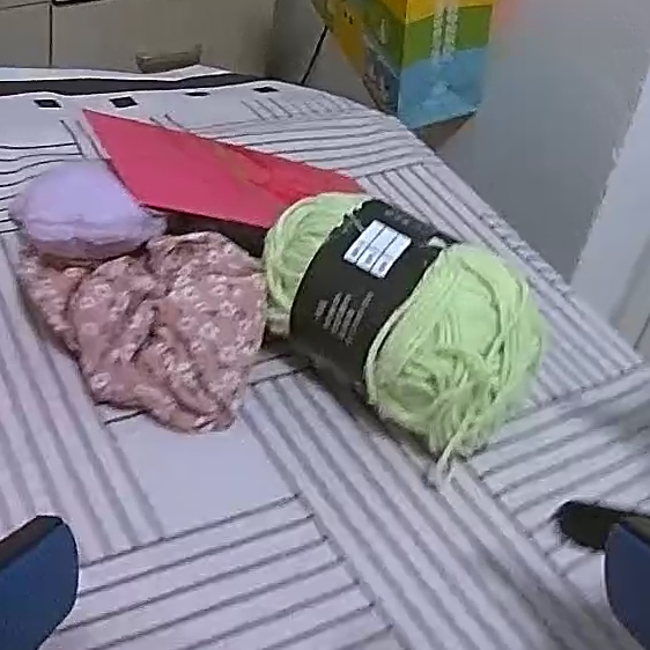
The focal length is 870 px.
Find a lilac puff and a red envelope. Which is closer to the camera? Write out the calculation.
Lilac puff: at (81, 211), depth ~ 33.0 cm
Red envelope: at (226, 174), depth ~ 41.1 cm
Compare the depths: 33.0 < 41.1
Closer to the camera: lilac puff
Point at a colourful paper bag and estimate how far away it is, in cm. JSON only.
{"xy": [411, 17], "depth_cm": 77.7}
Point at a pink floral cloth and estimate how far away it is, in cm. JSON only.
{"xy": [153, 326], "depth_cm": 33.5}
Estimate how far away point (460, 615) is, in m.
0.294
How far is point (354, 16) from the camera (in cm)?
88.1
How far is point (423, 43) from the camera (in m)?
0.811
